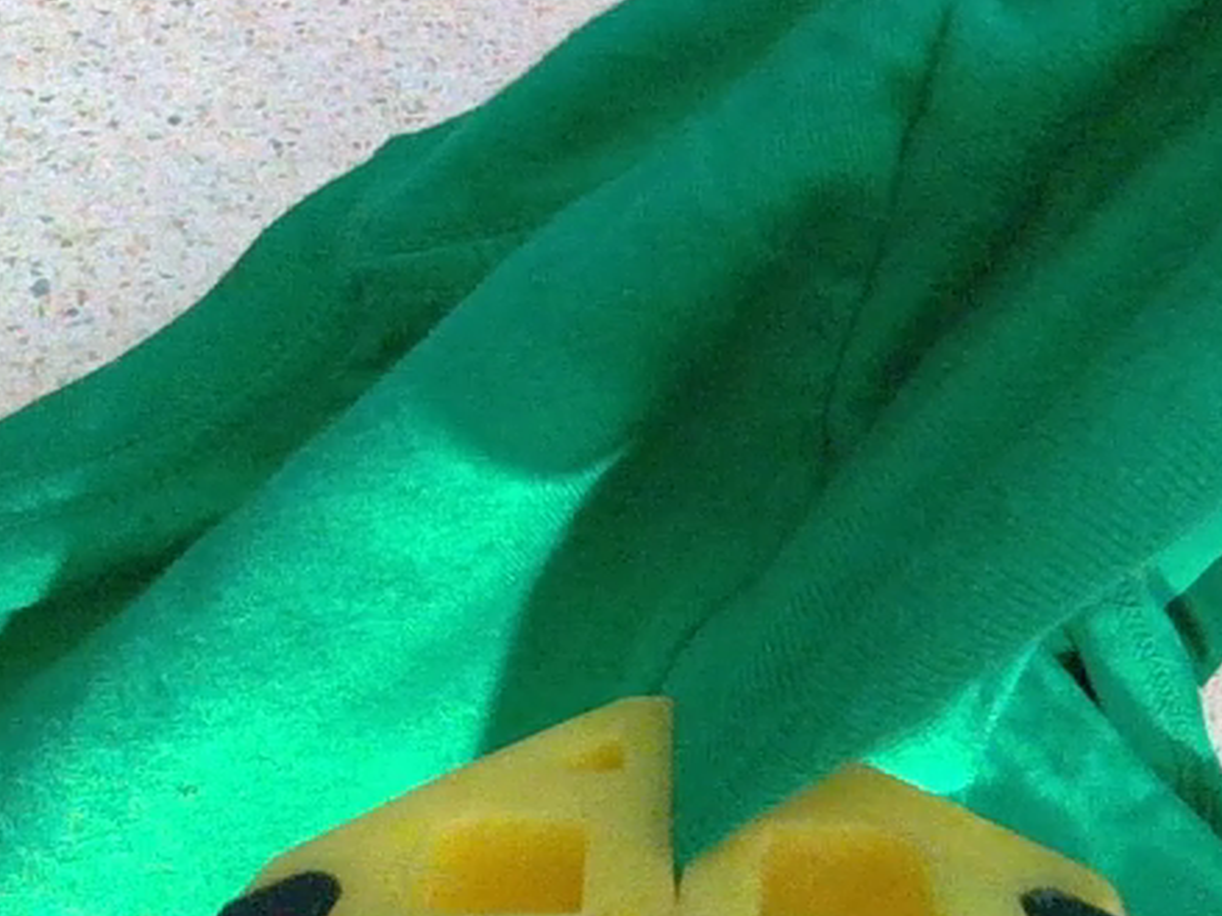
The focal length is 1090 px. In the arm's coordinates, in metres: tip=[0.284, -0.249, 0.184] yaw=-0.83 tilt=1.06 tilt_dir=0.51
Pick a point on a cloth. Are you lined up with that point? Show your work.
Cloth: at (201, 625)
Going straight down, the gripper lands at: (677, 769)
Offset right in the image ≈ -0.042 m
Offset up in the image ≈ 0.018 m
Image right, in the arm's axes = (cos(yaw), sin(yaw)) = (cos(-0.83), sin(-0.83)) = (0.675, -0.738)
Image up, in the arm's axes = (-sin(yaw), cos(yaw)) = (0.738, 0.675)
Move = offset right × image right + offset up × image up = -0.042 × (0.675, -0.738) + 0.018 × (0.738, 0.675) = (-0.015, 0.043) m
Target = tip + move = (0.284, -0.249) + (-0.015, 0.043) = (0.269, -0.206) m
Length of the move = √((-0.015)² + 0.043²) = 0.046 m
Lined up (within 0.02 m)? 0.046 ≥ 0.02, so no
